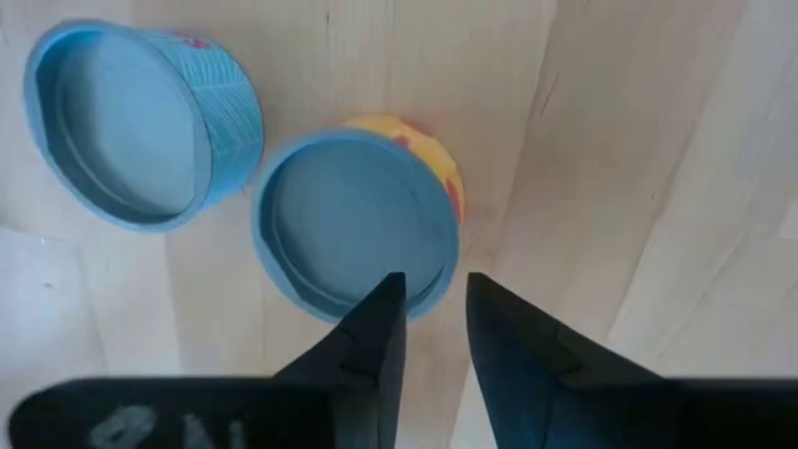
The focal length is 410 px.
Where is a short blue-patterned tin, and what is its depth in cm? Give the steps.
Pixel: (142, 99)
Opposite edges: (126, 227), (156, 31)
Size in pixels = √((156 − 126)² + (227 − 31)²) = 198 px
Physical size ≈ 6.4 cm
Depth = focal length × physical size ÷ size in pixels = 410 × 6.4 ÷ 198 = 13.3 cm
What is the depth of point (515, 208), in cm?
13.9
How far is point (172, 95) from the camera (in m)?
0.123
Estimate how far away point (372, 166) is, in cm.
11.7
